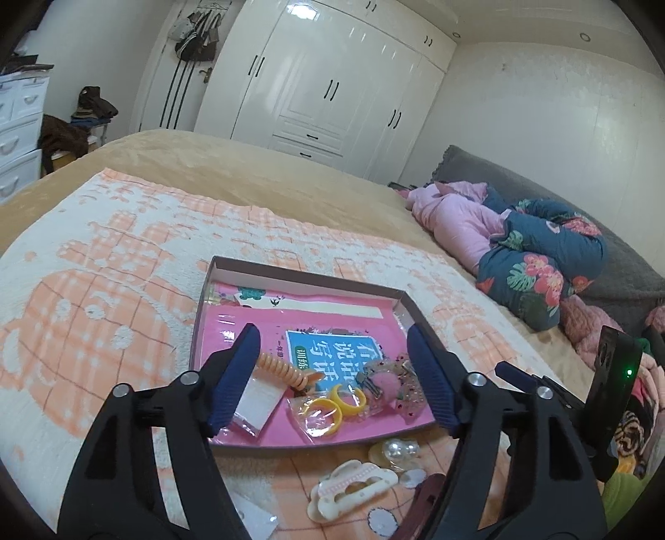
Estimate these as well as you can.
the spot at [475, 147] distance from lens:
1953 millimeters
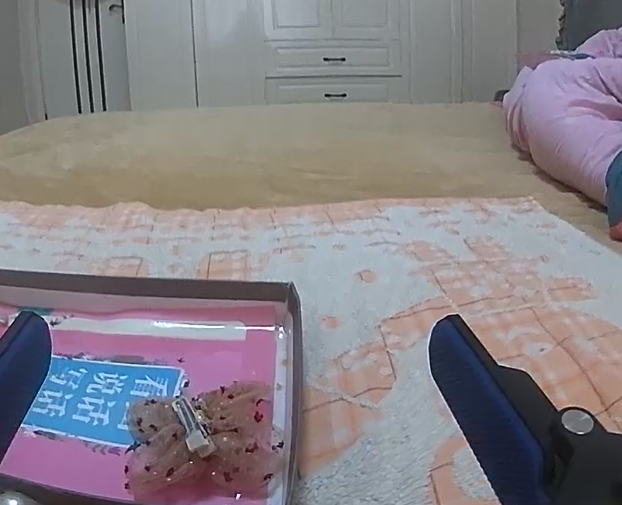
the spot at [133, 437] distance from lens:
271 millimeters
